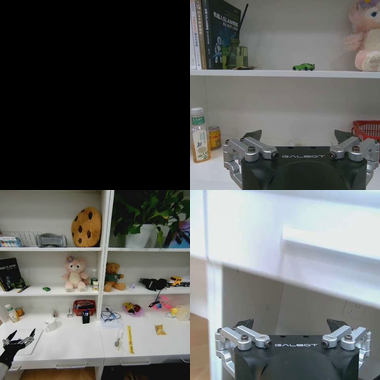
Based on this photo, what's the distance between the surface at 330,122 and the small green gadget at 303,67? 342 millimeters
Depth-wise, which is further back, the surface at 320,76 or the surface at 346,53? the surface at 346,53
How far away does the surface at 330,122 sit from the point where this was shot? 737 millimeters
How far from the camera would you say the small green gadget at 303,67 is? 527 millimeters
